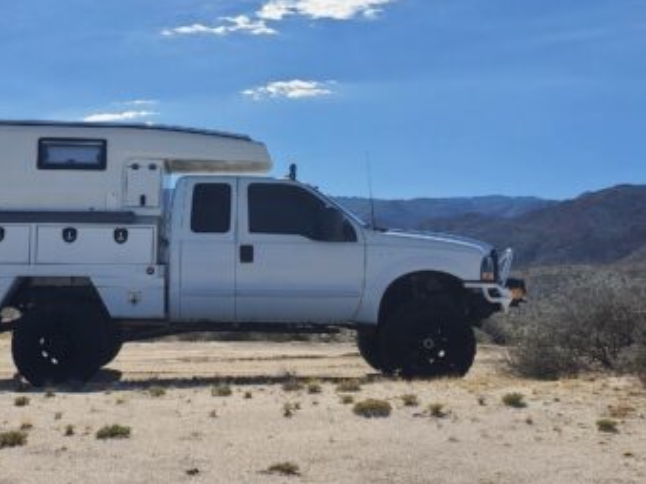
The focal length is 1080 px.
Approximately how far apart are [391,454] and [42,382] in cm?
517

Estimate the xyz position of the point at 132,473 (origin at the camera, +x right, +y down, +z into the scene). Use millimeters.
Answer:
(-1193, 1451, 6710)

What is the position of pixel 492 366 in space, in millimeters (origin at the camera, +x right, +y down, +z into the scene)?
(2108, 1558, 13723)

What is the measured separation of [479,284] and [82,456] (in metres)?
5.60

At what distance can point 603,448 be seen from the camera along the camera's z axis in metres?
7.57

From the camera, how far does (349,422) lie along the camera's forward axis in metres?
8.33

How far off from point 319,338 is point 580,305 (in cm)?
969

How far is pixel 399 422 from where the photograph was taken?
27.4 feet

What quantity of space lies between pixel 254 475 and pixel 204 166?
576 centimetres

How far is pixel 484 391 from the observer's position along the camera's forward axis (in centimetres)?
975

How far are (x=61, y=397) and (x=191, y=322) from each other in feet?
6.87

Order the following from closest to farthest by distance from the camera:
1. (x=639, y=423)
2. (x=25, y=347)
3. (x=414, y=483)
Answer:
1. (x=414, y=483)
2. (x=639, y=423)
3. (x=25, y=347)

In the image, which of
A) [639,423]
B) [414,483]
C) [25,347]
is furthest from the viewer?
[25,347]

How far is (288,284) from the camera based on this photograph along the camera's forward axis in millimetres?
11469

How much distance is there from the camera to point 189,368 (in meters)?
13.9

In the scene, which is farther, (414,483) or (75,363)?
(75,363)

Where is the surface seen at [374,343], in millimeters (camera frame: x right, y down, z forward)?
(561, 1122, 11985)

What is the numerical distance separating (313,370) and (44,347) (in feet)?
11.6

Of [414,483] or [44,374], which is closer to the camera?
[414,483]

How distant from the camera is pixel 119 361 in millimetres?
15234

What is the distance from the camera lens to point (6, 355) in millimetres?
16775

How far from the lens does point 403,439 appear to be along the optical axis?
7.73 meters

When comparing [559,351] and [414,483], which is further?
[559,351]
